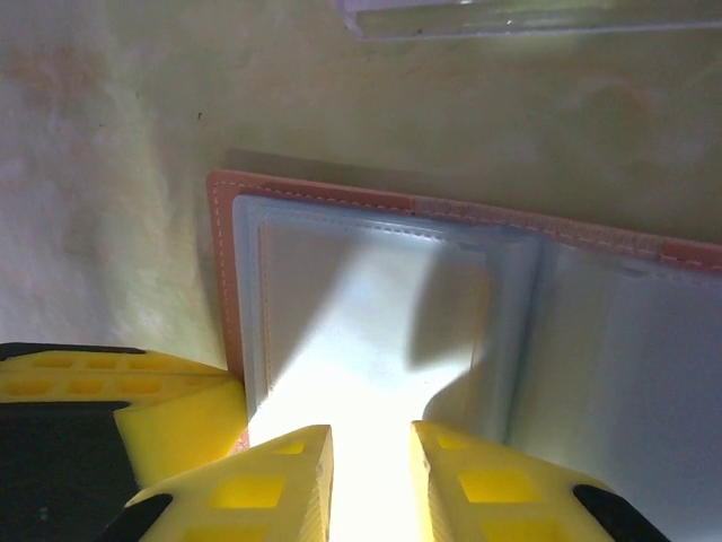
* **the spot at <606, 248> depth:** 75 millimetres.
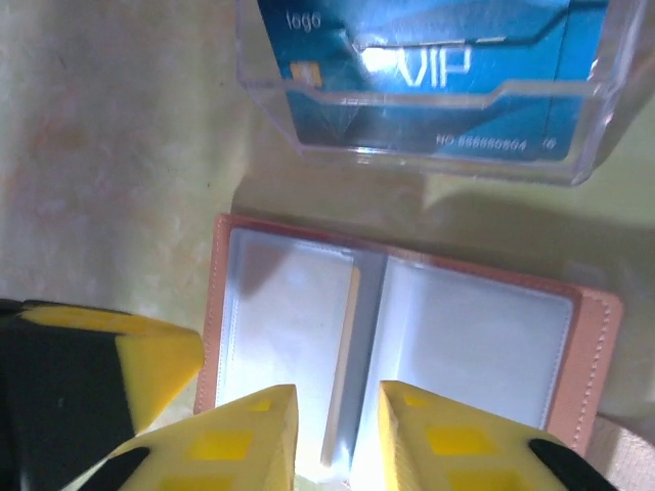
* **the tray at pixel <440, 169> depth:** 145 millimetres.
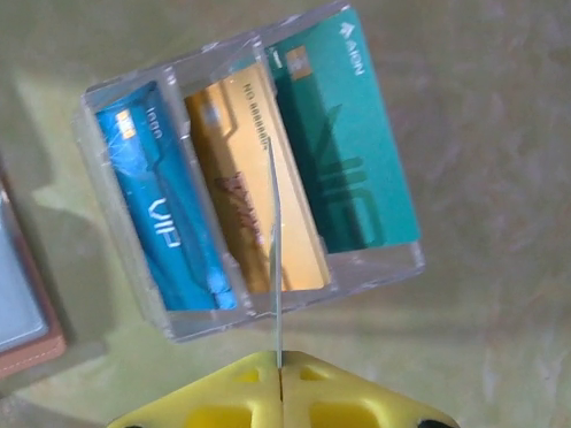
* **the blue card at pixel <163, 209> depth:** 182 millimetres.
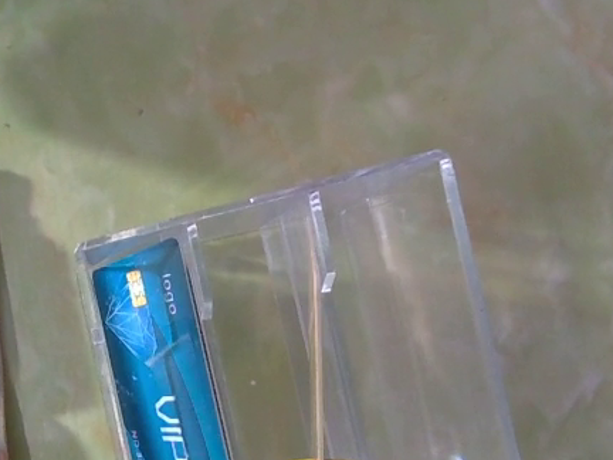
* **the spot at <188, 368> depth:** 152 millimetres.
